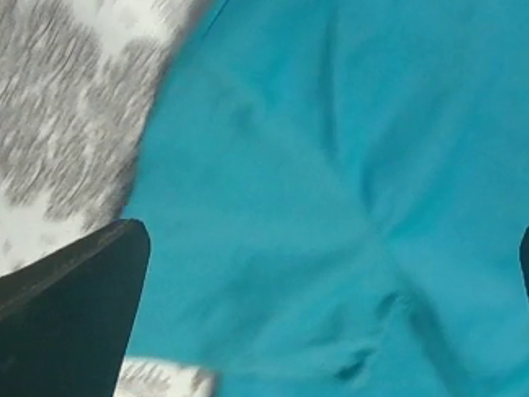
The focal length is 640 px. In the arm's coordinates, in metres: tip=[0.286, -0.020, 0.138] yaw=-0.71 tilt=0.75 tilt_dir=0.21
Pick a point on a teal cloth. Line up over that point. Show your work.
Teal cloth: pixel (407, 87)
Where the gripper would land: (178, 124)
Error right in the picture: about 0.107 m
Error up in the picture: about 0.005 m
Picture right, in the arm's axes = (cos(yaw), sin(yaw)) = (cos(-0.71), sin(-0.71)) = (0.758, -0.652)
Picture up, in the arm's axes = (-sin(yaw), cos(yaw)) = (0.652, 0.758)
Move = error right * picture right + error up * picture up = 0.107 * (0.758, -0.652) + 0.005 * (0.652, 0.758) = (0.084, -0.066) m
Target = tip + move = (0.286, -0.020) + (0.084, -0.066) = (0.370, -0.086) m
Length of the move = sqrt(0.084^2 + (-0.066)^2) = 0.107 m
Lined up already (within 0.02 m)? 0.107 >= 0.02, so no
